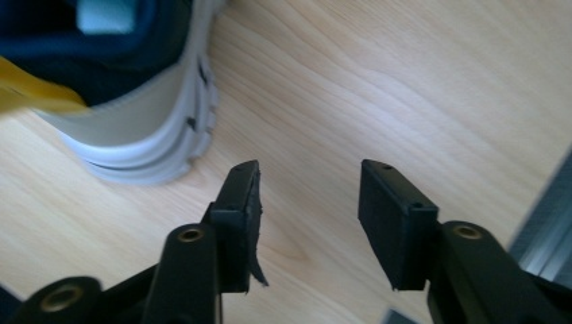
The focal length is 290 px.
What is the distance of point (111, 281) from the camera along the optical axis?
0.177 m

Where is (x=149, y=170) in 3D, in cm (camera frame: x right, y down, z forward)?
(-7.3, 0.5, 15.7)

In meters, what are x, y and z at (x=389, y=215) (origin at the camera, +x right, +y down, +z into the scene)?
(0.028, 0.015, 0.080)

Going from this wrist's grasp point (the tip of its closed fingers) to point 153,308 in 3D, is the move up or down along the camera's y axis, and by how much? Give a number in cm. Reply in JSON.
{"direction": "down", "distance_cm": 1.8}

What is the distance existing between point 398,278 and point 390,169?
0.111 feet

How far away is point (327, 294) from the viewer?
18.0cm

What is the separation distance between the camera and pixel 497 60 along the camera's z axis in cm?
19.3

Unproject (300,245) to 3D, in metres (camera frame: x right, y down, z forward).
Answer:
(0.009, 0.052, 0.182)

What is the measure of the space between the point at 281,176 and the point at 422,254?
4.63 inches

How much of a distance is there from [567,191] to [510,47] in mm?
100

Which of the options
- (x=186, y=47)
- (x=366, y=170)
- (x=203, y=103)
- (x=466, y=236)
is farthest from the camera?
(x=203, y=103)

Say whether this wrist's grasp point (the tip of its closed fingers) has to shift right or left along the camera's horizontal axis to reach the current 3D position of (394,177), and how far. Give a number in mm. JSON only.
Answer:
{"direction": "right", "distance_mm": 24}

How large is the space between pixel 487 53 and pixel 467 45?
1.4cm

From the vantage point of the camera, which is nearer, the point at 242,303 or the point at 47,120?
the point at 47,120

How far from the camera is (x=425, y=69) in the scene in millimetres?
192

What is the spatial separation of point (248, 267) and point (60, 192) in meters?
0.167

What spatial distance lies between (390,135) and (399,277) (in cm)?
12.7

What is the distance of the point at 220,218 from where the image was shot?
74 millimetres

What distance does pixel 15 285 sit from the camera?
176mm

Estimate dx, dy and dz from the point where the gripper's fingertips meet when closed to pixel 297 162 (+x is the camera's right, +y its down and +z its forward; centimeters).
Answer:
(-0.1, -0.6, 7.3)

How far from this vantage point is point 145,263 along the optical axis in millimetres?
179

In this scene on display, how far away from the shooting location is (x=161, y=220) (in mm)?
181

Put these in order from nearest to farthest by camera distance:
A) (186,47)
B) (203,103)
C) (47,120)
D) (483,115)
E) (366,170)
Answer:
(366,170) → (47,120) → (186,47) → (203,103) → (483,115)

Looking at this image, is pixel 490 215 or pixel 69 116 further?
pixel 490 215

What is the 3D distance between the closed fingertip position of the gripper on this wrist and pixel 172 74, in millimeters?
79

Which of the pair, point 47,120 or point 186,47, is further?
point 186,47

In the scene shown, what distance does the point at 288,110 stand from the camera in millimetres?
188
